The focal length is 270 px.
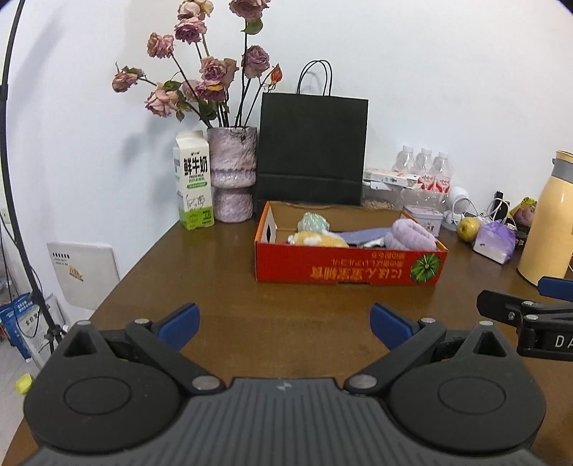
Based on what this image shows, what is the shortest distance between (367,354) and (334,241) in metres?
0.202

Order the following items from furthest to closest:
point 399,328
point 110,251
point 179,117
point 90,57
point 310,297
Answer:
point 110,251
point 90,57
point 179,117
point 310,297
point 399,328

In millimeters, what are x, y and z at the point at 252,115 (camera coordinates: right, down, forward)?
(-89, -339, 677)

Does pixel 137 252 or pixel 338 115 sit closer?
pixel 338 115

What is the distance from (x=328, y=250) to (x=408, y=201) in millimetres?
433

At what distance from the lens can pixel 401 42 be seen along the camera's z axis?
0.562 m

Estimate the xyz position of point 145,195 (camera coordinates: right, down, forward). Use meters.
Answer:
(-0.446, -0.141, 0.767)

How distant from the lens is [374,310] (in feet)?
0.435

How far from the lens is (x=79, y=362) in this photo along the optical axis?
0.054 meters

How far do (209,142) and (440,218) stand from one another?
0.628 metres

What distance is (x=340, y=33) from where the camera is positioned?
0.567m

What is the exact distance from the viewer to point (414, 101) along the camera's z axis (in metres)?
0.636

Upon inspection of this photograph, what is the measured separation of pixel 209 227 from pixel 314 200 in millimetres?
266

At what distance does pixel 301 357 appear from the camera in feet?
0.951

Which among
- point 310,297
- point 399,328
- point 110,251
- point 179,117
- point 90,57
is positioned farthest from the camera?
point 110,251

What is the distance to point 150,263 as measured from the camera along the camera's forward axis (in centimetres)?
47.0

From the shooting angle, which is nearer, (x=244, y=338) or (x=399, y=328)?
(x=399, y=328)

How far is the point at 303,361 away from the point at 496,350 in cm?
24.5

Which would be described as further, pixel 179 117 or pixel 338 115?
pixel 338 115

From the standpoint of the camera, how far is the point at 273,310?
36.8 cm

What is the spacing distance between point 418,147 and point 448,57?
0.328 m

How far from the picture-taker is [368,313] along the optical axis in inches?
14.35

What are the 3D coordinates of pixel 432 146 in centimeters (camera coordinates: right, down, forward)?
(44.4, -28.0, 68.6)
